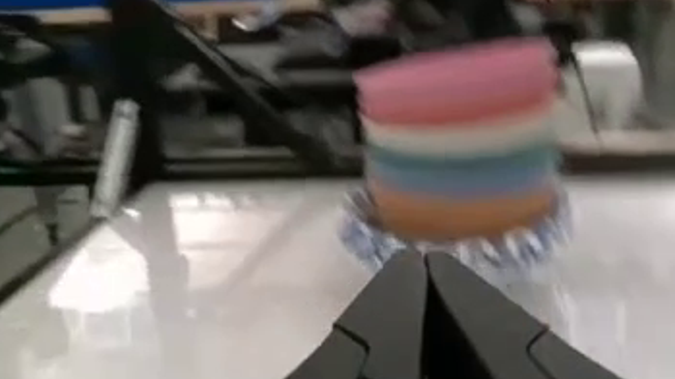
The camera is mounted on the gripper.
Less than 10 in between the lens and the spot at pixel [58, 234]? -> no
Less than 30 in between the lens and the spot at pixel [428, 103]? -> yes
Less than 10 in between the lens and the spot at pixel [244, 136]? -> no
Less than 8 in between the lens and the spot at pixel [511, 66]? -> no
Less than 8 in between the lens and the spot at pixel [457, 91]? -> no
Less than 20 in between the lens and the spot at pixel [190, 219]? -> no
